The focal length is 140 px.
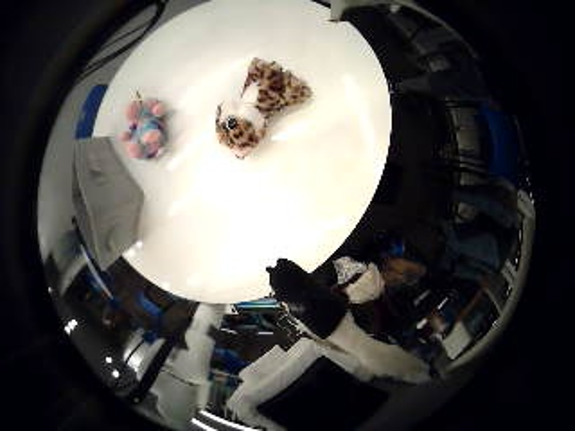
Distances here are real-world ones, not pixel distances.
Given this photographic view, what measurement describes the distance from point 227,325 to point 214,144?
960 millimetres

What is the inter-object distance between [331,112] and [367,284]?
119.6cm

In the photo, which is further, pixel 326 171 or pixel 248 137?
pixel 326 171

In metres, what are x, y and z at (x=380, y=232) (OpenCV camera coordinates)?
(0.866, 0.180, 1.077)

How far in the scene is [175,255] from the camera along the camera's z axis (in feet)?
0.976

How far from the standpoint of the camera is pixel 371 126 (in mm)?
192

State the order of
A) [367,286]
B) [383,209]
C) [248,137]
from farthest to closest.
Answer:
[383,209], [367,286], [248,137]

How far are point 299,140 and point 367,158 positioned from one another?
0.422 feet

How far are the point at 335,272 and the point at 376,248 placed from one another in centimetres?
44.2

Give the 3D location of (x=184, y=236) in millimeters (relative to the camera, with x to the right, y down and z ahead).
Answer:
(-242, 56, 275)

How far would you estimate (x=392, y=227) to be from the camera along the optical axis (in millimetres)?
1061

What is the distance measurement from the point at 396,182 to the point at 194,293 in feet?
3.977

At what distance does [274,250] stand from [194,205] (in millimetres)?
192

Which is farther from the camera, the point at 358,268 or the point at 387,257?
the point at 358,268

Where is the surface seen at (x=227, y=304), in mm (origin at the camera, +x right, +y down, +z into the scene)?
(-222, 350, 431)

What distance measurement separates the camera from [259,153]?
0.216 m

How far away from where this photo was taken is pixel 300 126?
0.655 ft

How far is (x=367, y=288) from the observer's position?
92.3 cm

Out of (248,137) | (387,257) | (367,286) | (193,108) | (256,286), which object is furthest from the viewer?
(367,286)

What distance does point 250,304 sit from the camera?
44.1 cm

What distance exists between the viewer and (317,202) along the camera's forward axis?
9.62 inches

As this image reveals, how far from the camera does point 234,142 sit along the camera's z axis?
16.3cm

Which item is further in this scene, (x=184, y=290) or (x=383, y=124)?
(x=184, y=290)
